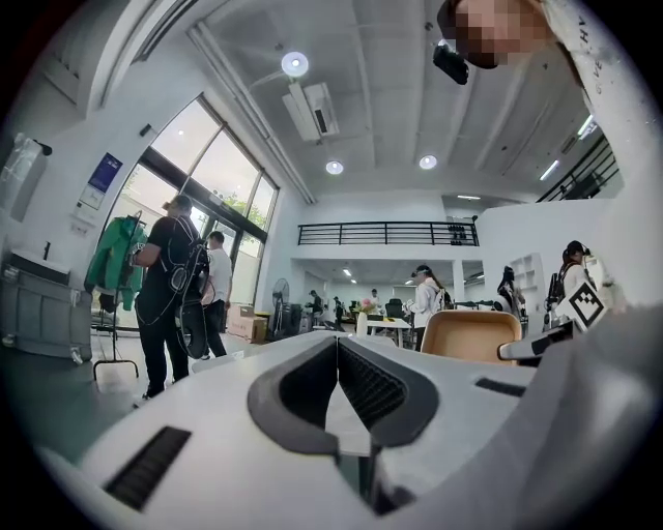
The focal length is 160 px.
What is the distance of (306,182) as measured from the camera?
5.749 m

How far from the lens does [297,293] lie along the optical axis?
216.82 inches

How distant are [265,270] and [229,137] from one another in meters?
3.406

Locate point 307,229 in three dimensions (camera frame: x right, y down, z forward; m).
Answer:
(-0.979, -1.158, 5.478)

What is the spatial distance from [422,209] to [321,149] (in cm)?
390.1

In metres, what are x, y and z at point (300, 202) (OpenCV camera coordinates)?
(-1.264, -2.233, 5.613)

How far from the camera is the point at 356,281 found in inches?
277.96

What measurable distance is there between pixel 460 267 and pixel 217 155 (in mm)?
6706

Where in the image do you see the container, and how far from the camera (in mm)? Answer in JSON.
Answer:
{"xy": [469, 336], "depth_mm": 221}

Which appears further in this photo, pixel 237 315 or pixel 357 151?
pixel 357 151

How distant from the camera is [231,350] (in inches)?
78.89

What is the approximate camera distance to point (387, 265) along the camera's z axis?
5.237m

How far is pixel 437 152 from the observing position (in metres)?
4.089

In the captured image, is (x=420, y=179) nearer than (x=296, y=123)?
No

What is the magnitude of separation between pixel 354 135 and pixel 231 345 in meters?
6.142

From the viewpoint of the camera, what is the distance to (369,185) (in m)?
5.212

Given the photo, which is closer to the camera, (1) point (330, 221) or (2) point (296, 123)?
(2) point (296, 123)

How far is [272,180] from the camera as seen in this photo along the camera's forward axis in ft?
14.151
